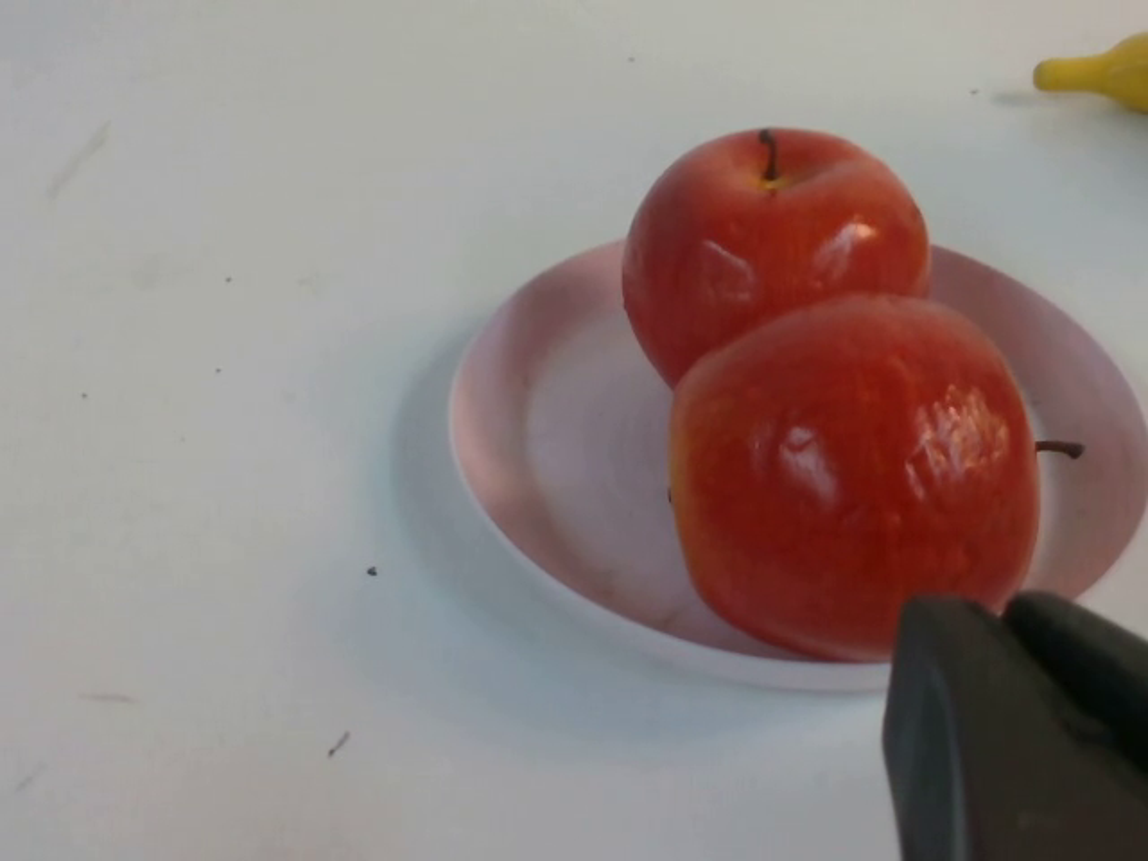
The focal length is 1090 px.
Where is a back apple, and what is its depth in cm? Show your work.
Location: (766, 223)
Edge pixels: (623, 288), (903, 186)
Apparent size = √((903 − 623)² + (288 − 186)²) = 298 px
Physical size ≈ 7.6 cm
Distance from the camera = focal length × physical size ÷ apparent size = 1090 × 7.6 ÷ 298 = 27.8 cm
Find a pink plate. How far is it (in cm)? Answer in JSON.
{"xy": [560, 404], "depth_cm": 32.5}
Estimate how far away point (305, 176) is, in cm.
43.2
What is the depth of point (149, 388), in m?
0.337
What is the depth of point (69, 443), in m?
0.319
